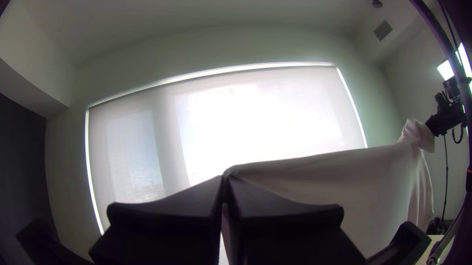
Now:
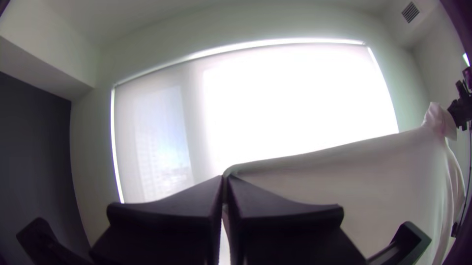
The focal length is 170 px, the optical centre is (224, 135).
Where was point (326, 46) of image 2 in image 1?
[296, 70]
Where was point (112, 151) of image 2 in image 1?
[86, 172]
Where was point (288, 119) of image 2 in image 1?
[256, 143]
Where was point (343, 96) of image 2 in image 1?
[311, 118]
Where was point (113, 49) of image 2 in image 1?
[89, 66]
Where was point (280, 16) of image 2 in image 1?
[253, 40]
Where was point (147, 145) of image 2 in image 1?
[121, 167]
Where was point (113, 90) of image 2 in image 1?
[88, 111]
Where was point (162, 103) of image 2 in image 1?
[134, 126]
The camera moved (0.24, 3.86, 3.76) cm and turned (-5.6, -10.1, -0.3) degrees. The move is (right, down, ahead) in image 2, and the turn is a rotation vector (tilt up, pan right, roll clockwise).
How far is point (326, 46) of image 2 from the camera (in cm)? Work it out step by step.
Match in image 1: (296, 70)
Lens distortion: too large to triangulate
Estimated depth: about 84.4 cm
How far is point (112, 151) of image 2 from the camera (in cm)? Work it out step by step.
Match in image 1: (86, 172)
Lens distortion: too large to triangulate
Estimated depth: about 96.5 cm
